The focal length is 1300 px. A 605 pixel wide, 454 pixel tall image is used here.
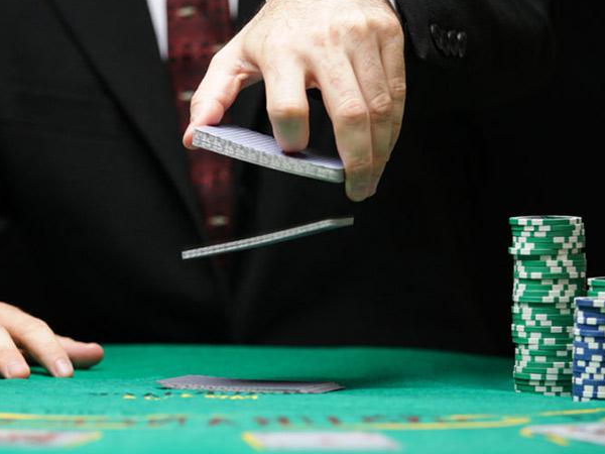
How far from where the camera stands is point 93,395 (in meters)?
2.28

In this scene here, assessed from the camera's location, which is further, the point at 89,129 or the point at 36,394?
the point at 89,129

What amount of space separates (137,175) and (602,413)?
226cm

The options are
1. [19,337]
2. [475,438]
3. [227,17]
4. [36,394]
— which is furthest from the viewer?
[227,17]

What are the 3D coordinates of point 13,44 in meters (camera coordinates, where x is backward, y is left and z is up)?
(-4.13, 0.92, 0.58)

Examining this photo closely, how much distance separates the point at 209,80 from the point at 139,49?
1.60 metres

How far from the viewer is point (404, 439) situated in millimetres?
1685

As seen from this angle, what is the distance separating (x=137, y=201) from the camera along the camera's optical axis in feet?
13.3

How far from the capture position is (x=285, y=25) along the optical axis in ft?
7.87

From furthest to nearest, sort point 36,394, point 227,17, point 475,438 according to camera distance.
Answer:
point 227,17
point 36,394
point 475,438

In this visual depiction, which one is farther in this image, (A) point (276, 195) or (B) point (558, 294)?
(A) point (276, 195)

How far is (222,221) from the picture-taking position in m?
3.98

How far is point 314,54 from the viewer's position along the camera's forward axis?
2.35 metres

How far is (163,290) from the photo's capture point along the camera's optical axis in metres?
4.06

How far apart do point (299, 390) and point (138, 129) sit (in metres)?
1.73

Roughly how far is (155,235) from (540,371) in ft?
6.14

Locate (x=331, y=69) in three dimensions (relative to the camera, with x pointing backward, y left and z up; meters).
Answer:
(-2.34, -0.05, 0.28)

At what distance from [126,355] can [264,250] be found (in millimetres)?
811

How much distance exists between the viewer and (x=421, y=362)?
3011mm

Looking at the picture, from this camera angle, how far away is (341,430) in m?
1.75

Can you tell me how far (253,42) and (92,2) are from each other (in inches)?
69.3

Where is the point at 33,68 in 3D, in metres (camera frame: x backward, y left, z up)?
(-4.14, 0.86, 0.51)

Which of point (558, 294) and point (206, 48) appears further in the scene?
point (206, 48)
